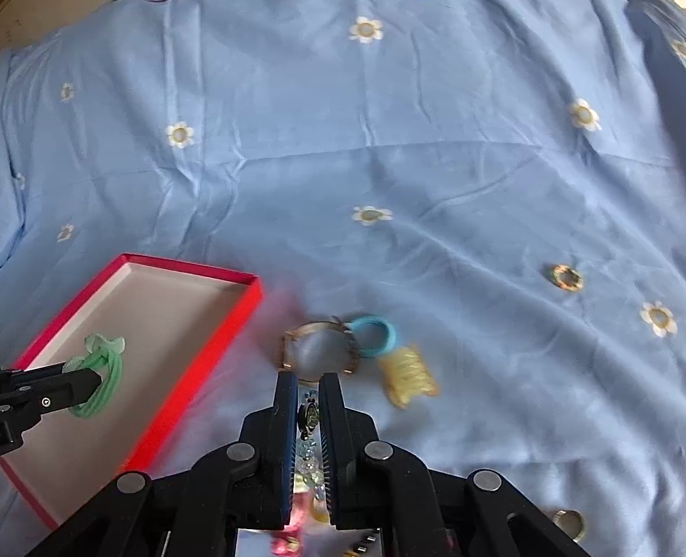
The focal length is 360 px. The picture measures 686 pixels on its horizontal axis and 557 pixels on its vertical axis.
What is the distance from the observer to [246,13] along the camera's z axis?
0.427m

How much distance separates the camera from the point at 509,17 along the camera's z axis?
1.191 feet

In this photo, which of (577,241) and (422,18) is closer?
(577,241)

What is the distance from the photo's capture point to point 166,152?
48.0 cm

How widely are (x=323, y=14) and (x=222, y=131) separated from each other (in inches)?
9.40

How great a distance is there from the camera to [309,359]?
0.272 metres

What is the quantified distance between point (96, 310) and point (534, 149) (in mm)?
573

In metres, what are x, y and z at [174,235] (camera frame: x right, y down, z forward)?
(-0.240, -0.063, 0.467)

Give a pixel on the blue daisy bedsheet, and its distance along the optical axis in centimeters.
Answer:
(412, 154), 43.0 centimeters

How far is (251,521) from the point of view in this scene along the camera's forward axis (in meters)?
0.057

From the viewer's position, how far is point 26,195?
0.579m

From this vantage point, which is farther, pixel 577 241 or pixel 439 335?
pixel 577 241

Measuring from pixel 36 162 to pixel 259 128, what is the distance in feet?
1.868

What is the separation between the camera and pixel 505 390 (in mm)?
214

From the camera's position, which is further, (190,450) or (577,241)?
(577,241)

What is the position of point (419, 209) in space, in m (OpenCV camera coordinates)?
(0.088, -0.078, 0.395)

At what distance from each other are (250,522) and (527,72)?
0.533m

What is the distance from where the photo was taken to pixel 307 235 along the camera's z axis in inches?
15.32
